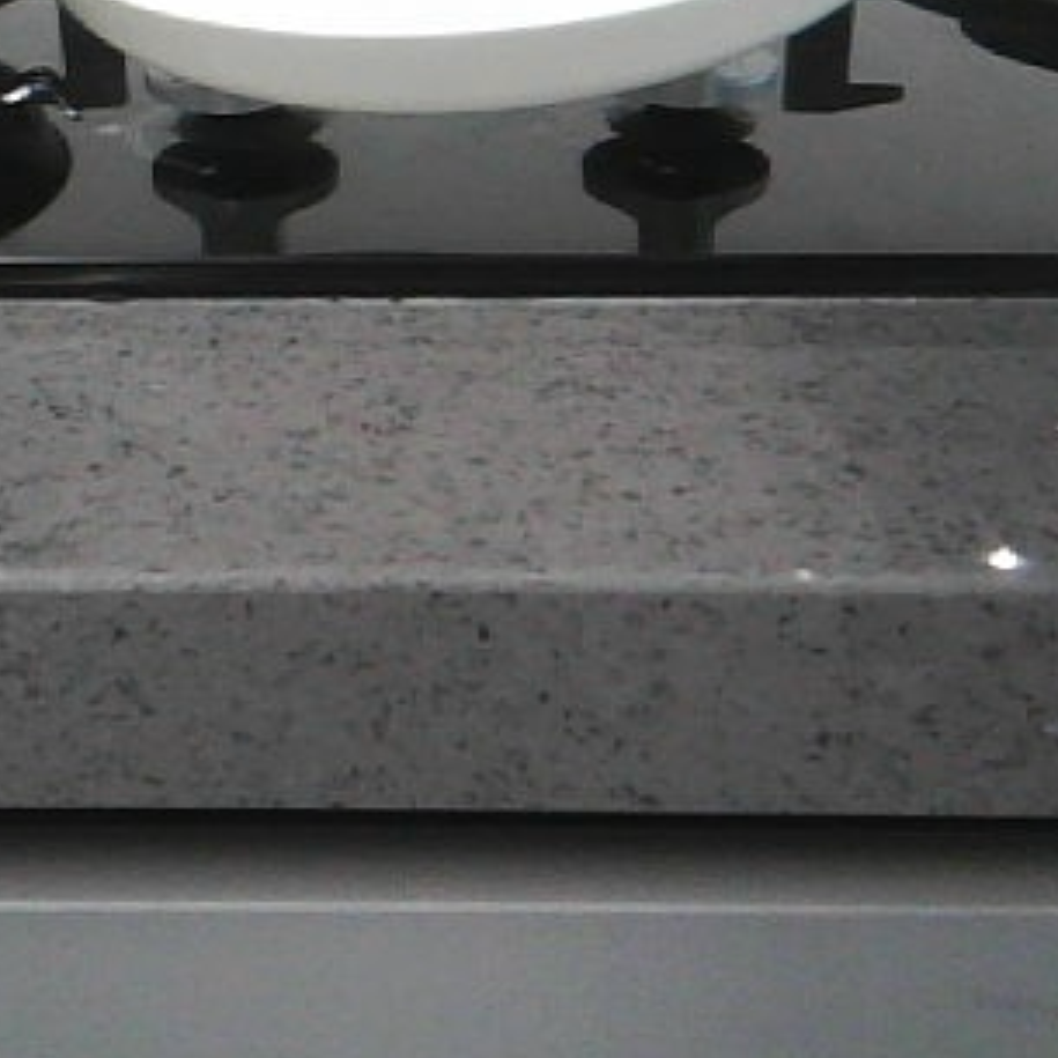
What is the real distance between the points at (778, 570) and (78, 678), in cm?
9.8
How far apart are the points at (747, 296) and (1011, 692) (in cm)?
9.2
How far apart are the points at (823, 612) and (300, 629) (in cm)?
7.2
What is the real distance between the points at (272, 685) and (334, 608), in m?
0.015
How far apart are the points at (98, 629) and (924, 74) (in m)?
0.672
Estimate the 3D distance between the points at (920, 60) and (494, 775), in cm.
64.6
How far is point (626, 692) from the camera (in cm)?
23.8
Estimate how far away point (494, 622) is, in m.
0.234
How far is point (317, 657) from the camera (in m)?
0.237
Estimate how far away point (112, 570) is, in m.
0.234
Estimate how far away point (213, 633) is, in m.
0.236
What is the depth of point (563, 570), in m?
0.233
